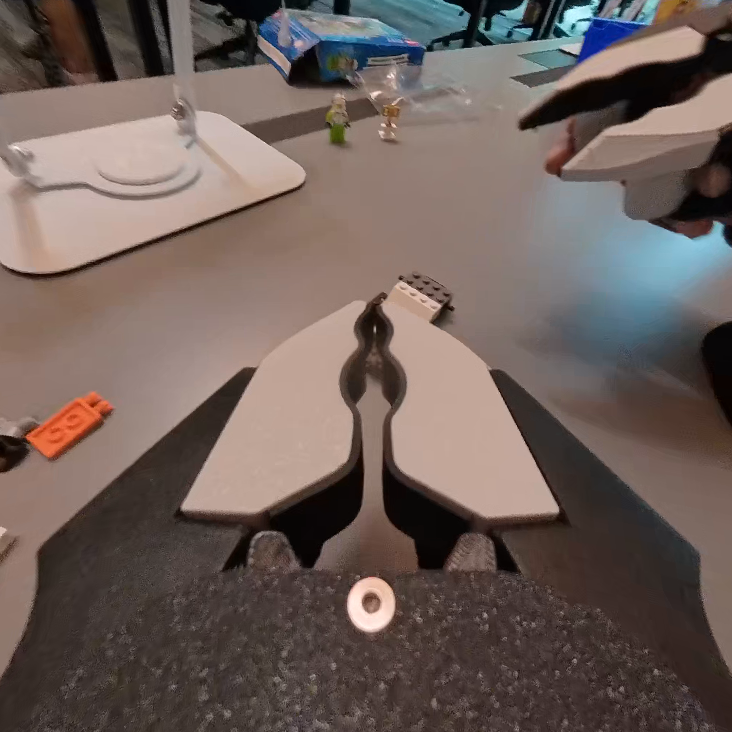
The estimated depth of the blue box near 340,48 from the camera is 457 mm.
Checking the green minifigure near 338,119 against the point at 449,233, the farther from the camera turns out to be the green minifigure near 338,119.
The grey table near 416,200 lies at roughly 342 mm from the camera.
